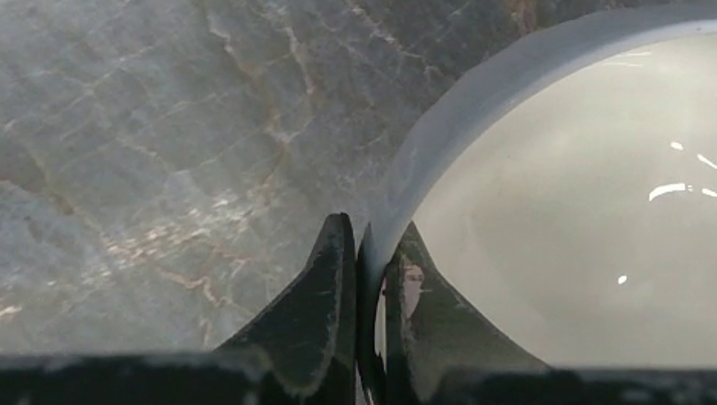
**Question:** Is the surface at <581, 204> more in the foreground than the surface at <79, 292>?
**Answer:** yes

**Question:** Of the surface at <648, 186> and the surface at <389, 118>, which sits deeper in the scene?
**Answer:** the surface at <389, 118>

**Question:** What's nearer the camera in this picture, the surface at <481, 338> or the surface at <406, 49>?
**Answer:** the surface at <481, 338>

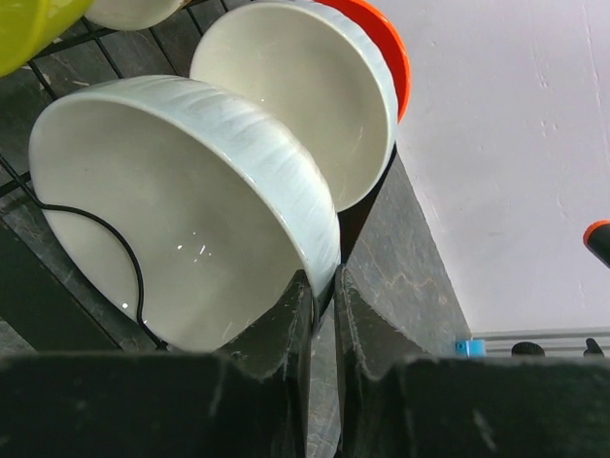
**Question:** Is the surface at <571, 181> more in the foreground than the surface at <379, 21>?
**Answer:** no

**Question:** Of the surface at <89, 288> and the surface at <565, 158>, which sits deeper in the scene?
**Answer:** the surface at <565, 158>

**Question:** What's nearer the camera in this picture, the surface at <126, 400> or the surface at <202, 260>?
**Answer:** the surface at <126, 400>

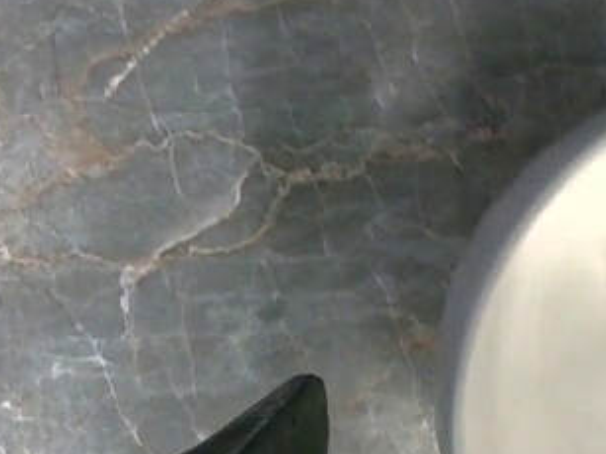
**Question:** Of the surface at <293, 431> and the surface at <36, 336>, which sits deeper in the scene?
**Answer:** the surface at <36, 336>

